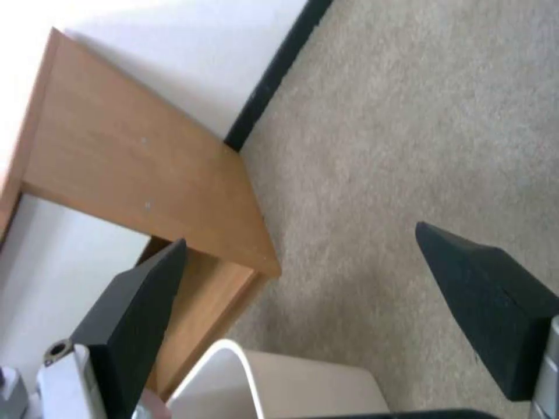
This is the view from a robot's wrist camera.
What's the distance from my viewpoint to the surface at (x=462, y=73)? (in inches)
It's roughly 17.5 inches from the lens.
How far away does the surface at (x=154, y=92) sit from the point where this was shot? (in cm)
About 63.0 centimeters.
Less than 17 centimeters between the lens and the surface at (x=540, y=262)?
no
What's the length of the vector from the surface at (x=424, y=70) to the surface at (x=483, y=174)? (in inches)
I'd say 6.9 inches.
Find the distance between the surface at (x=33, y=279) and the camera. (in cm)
I'd say 36.4 centimeters.
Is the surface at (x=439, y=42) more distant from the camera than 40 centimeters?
yes
